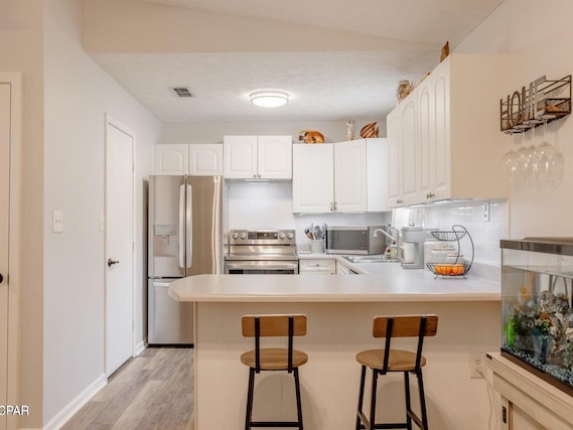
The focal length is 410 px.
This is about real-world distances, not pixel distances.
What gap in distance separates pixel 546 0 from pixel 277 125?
11.0ft

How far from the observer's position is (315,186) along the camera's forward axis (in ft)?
15.6

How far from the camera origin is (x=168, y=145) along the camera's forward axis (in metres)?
4.73

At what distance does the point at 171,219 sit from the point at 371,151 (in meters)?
2.32

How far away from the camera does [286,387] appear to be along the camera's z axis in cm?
233

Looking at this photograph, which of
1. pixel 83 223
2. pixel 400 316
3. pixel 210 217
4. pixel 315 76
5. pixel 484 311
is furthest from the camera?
pixel 210 217

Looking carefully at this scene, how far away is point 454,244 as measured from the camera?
301 cm

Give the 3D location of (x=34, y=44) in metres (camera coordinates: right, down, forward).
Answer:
(-1.53, -1.03, 2.43)

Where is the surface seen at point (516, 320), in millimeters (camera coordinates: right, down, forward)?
(864, 398, 1544)

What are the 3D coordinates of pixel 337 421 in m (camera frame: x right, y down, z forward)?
(0.29, 1.18, 2.33)

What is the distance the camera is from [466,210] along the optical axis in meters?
2.85

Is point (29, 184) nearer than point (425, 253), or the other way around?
point (29, 184)

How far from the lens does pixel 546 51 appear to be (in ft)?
6.71

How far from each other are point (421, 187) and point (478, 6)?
115 cm

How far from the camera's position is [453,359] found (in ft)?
7.64

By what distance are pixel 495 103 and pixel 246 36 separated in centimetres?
178

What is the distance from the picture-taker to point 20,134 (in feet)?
7.90

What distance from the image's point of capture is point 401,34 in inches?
115

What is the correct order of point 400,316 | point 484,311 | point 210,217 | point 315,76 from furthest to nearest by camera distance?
point 210,217 → point 315,76 → point 484,311 → point 400,316

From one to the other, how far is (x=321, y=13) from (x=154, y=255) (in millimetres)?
2864

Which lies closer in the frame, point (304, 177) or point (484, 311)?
point (484, 311)

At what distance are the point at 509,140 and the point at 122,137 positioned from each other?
314 centimetres
